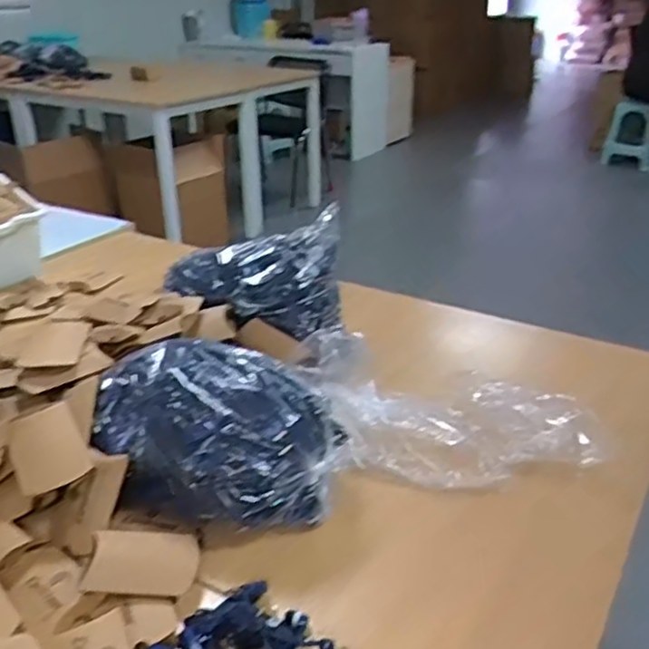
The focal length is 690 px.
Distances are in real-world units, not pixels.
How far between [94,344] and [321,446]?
0.940 ft

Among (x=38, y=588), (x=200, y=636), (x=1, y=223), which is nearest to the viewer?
(x=200, y=636)

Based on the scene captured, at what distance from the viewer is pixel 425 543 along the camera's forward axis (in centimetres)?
69.1

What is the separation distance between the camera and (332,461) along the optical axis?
24.05 inches

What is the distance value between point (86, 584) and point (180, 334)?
0.277 meters

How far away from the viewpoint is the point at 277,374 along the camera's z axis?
2.009ft

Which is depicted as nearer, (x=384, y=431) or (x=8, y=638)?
(x=8, y=638)

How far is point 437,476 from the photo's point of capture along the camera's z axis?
685mm

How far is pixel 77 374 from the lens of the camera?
69.0 centimetres

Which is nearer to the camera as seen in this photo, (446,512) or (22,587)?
(22,587)

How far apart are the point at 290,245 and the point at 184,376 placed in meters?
0.318

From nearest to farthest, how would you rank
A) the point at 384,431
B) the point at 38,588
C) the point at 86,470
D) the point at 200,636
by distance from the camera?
the point at 200,636
the point at 38,588
the point at 86,470
the point at 384,431

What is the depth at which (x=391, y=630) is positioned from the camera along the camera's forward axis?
69.0 centimetres

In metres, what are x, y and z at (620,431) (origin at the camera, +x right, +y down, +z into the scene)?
(0.501, 0.182, 1.165)

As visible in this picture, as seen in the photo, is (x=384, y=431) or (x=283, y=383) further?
(x=384, y=431)

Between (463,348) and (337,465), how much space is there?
536mm

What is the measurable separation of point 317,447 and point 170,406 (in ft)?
0.442

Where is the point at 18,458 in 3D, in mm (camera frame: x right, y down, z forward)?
(-266, 116, 600)

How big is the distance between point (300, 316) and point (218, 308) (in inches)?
4.01

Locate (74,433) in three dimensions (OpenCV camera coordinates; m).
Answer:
(-0.226, 0.099, 0.623)

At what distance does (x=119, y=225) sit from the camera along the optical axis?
1439mm

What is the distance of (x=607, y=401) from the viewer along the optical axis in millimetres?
1124

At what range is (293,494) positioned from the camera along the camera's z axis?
59.5 centimetres
